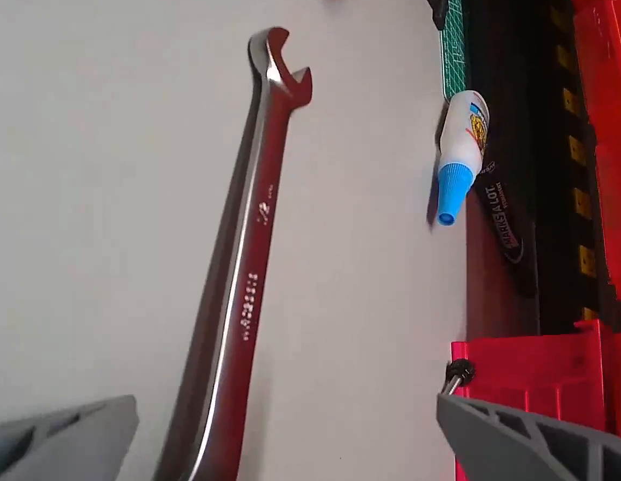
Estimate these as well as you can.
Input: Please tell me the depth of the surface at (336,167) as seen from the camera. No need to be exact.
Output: 21 cm
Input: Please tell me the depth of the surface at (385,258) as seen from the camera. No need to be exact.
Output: 24 cm
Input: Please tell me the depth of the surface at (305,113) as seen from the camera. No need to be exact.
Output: 19 cm
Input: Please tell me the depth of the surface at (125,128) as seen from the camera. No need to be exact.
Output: 12 cm
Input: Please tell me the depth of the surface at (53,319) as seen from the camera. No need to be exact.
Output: 10 cm
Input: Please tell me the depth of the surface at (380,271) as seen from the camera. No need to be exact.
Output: 23 cm
